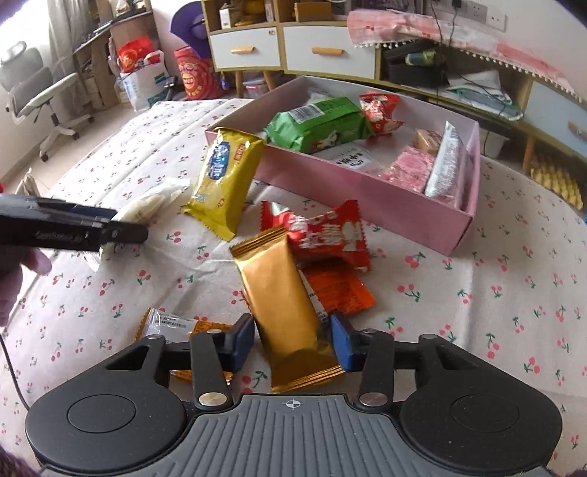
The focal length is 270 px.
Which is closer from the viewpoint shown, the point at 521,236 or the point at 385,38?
the point at 521,236

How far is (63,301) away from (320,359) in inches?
9.45

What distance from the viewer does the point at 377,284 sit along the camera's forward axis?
0.183 metres

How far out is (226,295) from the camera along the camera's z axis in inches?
7.30

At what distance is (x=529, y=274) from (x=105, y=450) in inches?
10.96

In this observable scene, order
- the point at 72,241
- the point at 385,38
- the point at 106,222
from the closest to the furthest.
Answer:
the point at 72,241
the point at 106,222
the point at 385,38

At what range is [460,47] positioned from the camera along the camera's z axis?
55.6 cm

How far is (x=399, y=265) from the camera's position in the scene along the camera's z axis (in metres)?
0.192

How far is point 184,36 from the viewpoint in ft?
3.133

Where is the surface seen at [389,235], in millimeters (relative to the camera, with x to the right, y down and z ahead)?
(75, -15, 209)

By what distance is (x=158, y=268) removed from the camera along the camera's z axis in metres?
0.201

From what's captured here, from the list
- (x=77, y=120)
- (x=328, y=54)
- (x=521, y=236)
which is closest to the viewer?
(x=521, y=236)

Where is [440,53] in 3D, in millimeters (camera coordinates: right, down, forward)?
(486, -663, 629)

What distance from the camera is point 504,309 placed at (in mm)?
158

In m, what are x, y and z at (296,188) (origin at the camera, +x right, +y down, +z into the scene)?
(0.002, -0.057, 0.238)

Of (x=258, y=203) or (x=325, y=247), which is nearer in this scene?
(x=325, y=247)

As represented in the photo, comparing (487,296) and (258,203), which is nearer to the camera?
(487,296)

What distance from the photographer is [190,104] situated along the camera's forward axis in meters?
0.426

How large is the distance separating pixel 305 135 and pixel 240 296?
15.7 centimetres

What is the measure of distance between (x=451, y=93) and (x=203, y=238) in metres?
0.925

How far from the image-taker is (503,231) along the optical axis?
203 millimetres

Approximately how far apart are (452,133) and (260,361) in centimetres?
26.6

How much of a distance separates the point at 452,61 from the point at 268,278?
102.4 centimetres
